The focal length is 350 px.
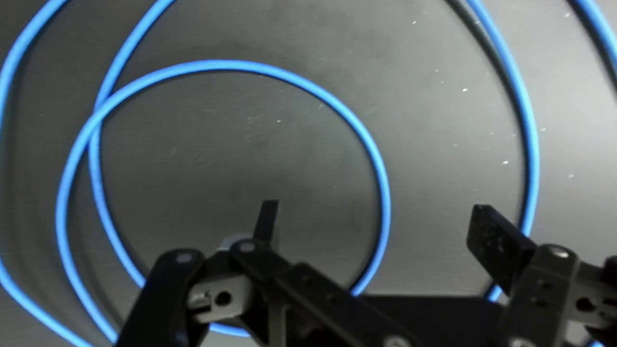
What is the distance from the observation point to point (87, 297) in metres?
0.257

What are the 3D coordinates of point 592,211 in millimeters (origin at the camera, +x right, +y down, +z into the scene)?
(195, 25, 245)

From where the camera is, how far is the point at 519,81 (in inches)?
8.66

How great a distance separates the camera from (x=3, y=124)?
0.767 ft

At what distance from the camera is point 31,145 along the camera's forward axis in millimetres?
237

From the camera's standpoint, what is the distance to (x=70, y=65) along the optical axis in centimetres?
22.5

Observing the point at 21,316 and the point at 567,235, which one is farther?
the point at 21,316

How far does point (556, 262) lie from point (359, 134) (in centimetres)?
14.1

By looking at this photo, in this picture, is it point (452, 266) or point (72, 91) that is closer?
point (72, 91)

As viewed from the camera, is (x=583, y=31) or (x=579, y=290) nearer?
(x=579, y=290)

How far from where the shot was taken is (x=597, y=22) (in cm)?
21.5

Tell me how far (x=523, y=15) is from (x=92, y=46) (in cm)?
26.7

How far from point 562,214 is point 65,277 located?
35.7 centimetres

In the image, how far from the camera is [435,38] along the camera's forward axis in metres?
0.219

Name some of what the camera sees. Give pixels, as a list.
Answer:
- cord (217,65)

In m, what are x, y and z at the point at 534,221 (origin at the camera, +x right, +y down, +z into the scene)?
(0.156, 0.033, 0.246)

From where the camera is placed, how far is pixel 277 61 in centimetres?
22.3

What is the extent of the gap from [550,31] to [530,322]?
0.694ft
